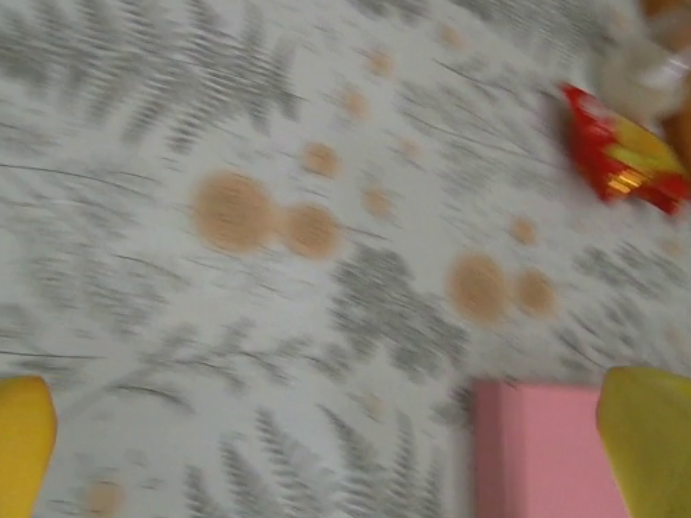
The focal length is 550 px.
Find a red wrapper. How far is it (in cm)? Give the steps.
Position in the image: (619, 151)
Opposite edges: (567, 127), (683, 202)
Apparent span = sqrt((683 - 567)^2 + (202 - 127)^2) = 138 px
Physical span ≈ 8.8 cm
Distance from the camera = focal length * physical span / apparent span = 550 * 8.8 / 138 = 35.1 cm
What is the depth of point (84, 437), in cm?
21.4
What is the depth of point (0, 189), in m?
0.226
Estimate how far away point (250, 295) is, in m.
0.256
